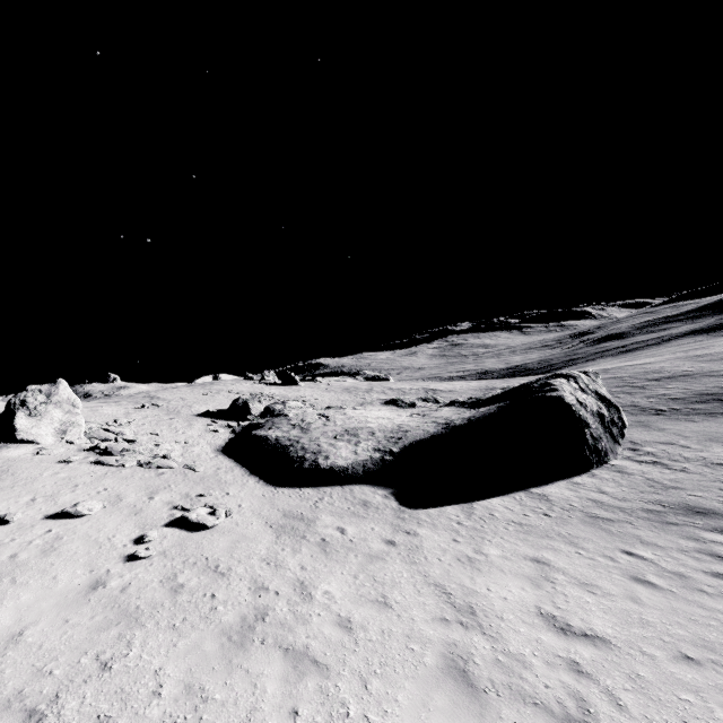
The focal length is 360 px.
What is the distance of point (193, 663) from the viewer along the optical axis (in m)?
6.30

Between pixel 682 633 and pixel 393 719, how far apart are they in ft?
19.5

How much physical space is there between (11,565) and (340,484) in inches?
456

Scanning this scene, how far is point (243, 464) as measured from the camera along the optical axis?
777 inches

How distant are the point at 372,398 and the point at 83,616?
42817 mm

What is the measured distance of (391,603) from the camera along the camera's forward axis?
803 centimetres

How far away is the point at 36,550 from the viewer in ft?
31.8

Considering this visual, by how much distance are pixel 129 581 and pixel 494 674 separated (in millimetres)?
8352

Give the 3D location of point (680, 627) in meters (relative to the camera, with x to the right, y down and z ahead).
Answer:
(6.27, 5.22, 7.10)

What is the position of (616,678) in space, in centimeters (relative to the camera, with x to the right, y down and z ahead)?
(416, 518, 591)

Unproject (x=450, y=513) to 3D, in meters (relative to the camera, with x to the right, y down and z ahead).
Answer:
(3.43, 5.88, 13.98)

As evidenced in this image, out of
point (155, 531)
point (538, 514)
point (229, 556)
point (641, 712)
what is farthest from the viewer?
point (538, 514)

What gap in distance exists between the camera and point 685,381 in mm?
37375

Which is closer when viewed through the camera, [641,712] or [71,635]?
[641,712]

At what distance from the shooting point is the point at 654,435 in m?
24.2

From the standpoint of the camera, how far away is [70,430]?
62.4 feet

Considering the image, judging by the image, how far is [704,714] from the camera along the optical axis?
5203mm

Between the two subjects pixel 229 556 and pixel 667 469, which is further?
pixel 667 469

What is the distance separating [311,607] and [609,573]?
7.58 m

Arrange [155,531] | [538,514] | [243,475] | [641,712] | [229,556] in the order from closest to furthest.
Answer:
[641,712] → [229,556] → [155,531] → [538,514] → [243,475]

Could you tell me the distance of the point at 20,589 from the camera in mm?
8203

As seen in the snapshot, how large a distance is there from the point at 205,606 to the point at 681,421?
31.7 metres

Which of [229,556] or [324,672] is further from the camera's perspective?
[229,556]
